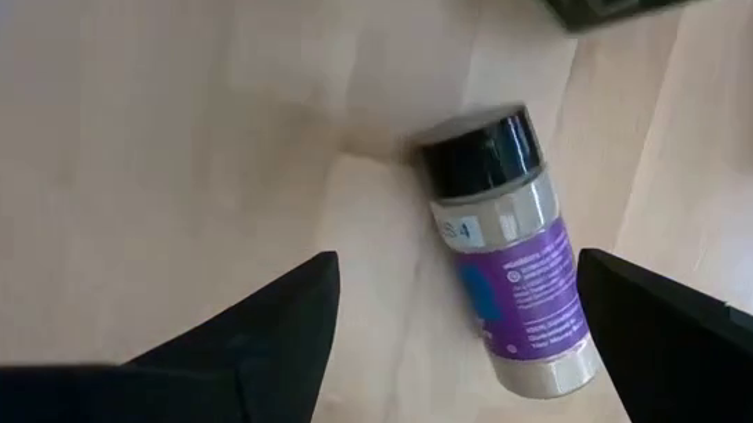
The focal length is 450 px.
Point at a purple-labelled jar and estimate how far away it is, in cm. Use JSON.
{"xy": [492, 205], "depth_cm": 15.5}
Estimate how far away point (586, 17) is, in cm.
17.4
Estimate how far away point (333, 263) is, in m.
0.11
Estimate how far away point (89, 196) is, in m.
0.17
